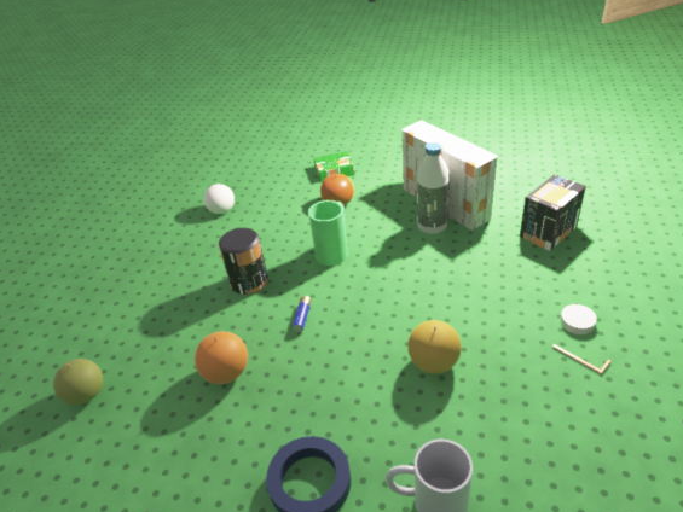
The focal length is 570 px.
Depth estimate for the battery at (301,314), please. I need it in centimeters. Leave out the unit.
100.1
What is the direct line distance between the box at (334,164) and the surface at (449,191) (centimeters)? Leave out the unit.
31.4
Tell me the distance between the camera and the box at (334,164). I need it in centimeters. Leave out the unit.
135.8
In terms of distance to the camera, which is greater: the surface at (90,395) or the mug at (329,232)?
mug at (329,232)
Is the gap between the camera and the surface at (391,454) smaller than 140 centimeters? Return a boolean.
True
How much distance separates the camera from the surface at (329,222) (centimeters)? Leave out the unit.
105.7
